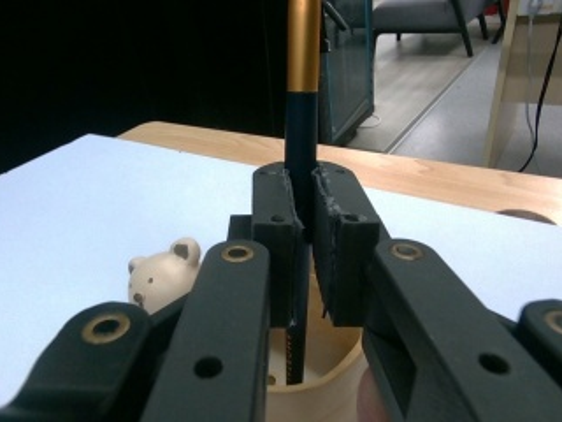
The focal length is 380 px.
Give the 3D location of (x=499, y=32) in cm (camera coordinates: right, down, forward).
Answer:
(183.2, -149.5, 318.3)

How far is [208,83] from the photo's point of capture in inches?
59.03

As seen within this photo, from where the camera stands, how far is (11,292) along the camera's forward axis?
28.3 centimetres

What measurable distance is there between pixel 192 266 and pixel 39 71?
117.8 cm

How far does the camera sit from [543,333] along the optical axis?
5.8 centimetres

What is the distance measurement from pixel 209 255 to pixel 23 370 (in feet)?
0.722

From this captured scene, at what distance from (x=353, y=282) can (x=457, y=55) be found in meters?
3.391

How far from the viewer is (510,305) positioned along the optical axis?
0.212m

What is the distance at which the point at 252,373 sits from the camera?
0.162 feet

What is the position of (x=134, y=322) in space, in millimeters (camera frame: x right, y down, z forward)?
(-23, 18, 61)

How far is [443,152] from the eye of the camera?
1.739 meters

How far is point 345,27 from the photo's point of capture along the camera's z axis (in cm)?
136.2

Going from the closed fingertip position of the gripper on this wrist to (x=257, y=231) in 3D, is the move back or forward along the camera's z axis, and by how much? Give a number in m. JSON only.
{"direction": "back", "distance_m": 0.031}

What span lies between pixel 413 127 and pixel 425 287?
2.100 meters

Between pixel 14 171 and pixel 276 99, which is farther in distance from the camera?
pixel 276 99

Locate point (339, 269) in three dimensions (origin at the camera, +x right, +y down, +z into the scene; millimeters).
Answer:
(13, 13, 83)

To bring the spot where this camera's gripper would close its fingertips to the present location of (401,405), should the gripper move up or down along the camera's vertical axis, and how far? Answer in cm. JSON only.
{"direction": "down", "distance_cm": 2.7}

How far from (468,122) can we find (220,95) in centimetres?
127.8

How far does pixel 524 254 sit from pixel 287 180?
210mm

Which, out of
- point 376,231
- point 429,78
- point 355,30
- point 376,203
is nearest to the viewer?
point 376,231

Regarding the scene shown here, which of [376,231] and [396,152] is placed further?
[396,152]

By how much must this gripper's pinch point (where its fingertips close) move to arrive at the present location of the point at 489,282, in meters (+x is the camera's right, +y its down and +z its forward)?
(0.116, 0.036, 0.115)

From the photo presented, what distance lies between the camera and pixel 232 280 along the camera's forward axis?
68 mm

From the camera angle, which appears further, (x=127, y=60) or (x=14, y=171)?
(x=127, y=60)

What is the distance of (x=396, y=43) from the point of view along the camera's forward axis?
354.7 centimetres

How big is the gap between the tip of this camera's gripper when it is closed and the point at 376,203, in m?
0.211

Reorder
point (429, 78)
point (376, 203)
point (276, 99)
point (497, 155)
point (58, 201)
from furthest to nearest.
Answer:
point (429, 78)
point (497, 155)
point (276, 99)
point (58, 201)
point (376, 203)
